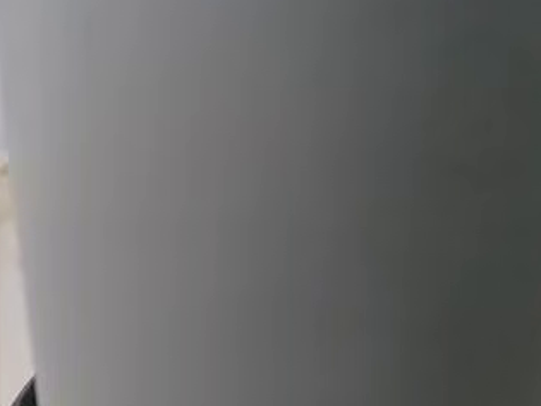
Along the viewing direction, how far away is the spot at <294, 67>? approx. 0.045 meters
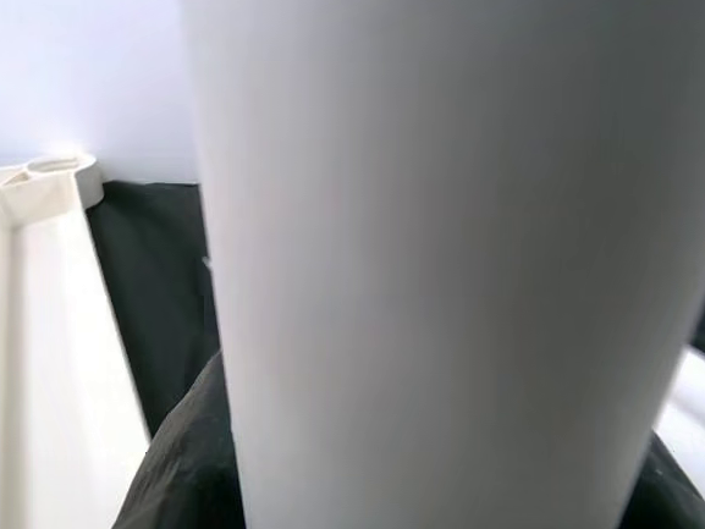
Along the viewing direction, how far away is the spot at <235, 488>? approx. 0.060 meters
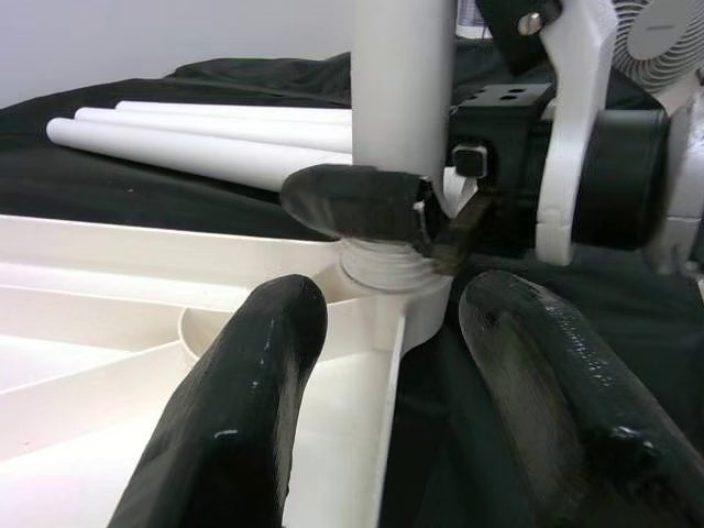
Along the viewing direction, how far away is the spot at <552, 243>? approx. 0.149 meters
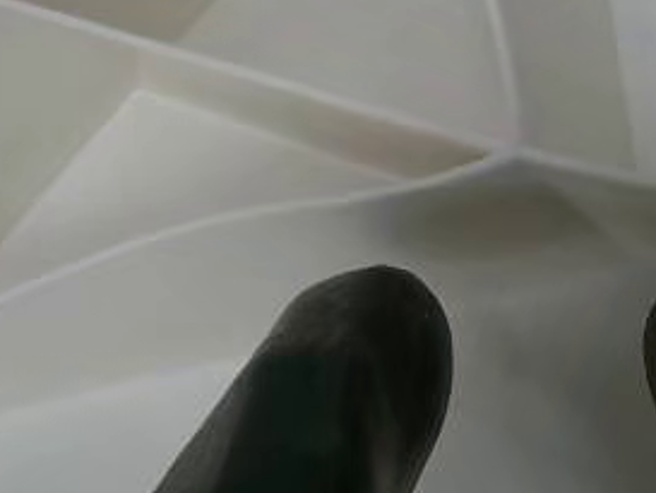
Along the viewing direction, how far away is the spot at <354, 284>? approx. 0.092 meters
